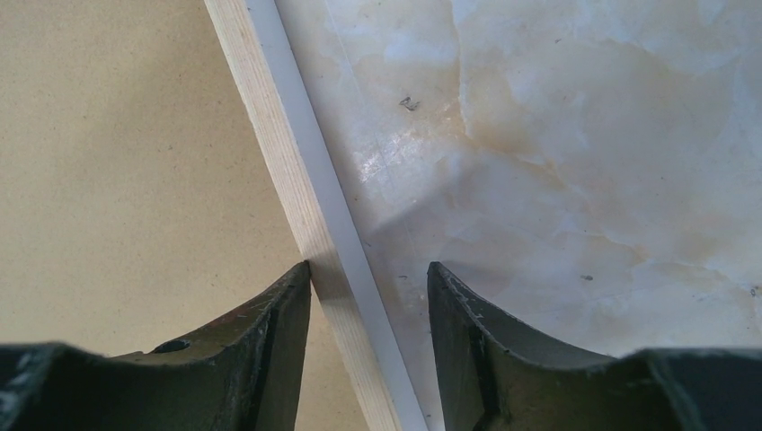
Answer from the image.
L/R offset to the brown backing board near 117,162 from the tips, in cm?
11.6 centimeters left, more or less.
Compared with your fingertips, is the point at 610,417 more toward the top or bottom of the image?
The point at 610,417 is nearer the bottom of the image than the fingertips.
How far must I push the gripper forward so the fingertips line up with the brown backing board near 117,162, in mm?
52 millimeters in the pointing direction.
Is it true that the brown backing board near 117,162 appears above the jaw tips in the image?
Yes.
